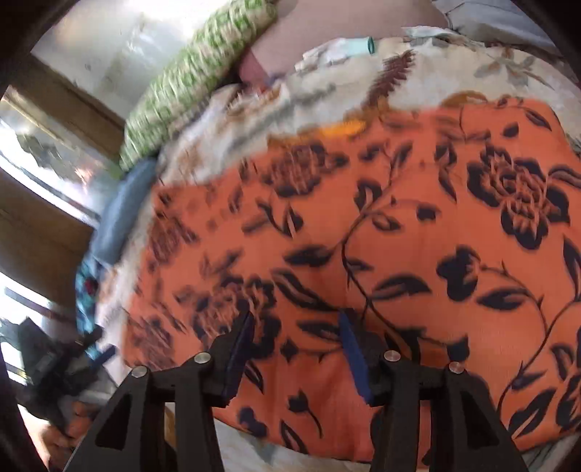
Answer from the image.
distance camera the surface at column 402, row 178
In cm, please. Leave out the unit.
12.5
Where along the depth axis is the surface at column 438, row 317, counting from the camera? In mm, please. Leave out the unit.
88
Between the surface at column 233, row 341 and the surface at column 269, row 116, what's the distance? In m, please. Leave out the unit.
0.344
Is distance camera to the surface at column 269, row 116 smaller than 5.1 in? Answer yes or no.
no
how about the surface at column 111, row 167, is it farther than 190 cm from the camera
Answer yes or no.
no
